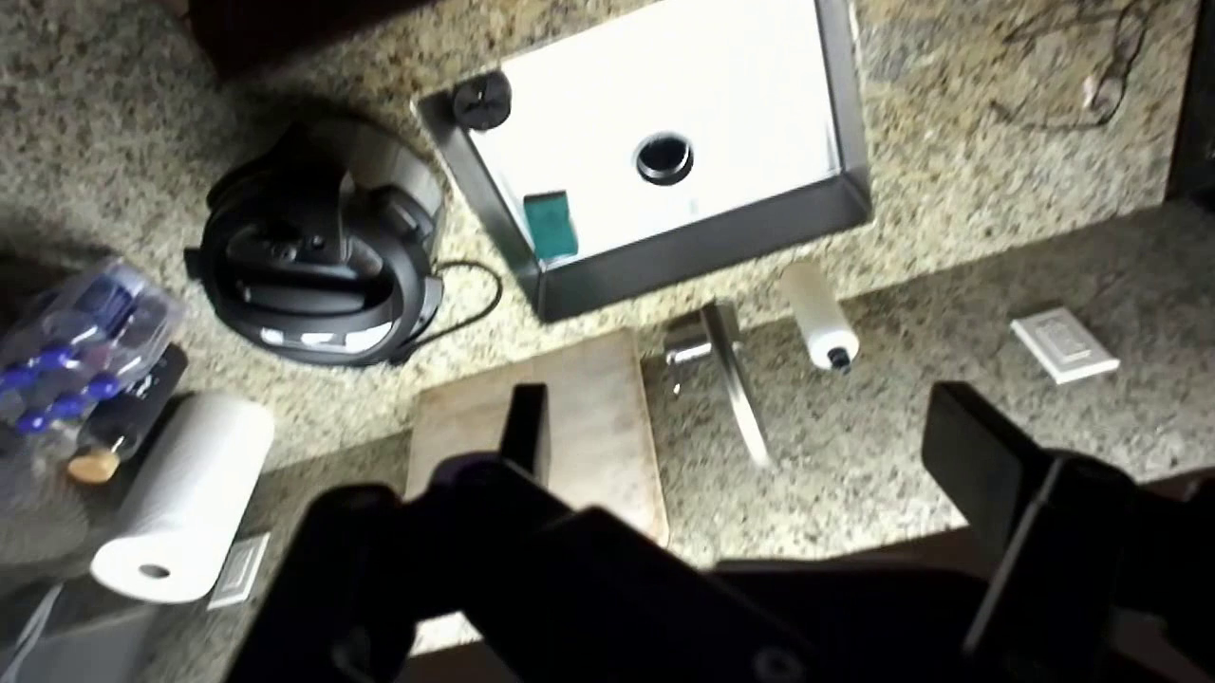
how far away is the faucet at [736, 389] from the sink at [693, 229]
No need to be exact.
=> 47 centimetres
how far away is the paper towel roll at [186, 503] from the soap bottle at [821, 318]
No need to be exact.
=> 94 centimetres
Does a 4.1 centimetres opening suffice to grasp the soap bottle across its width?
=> no
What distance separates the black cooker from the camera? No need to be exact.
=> 69 centimetres
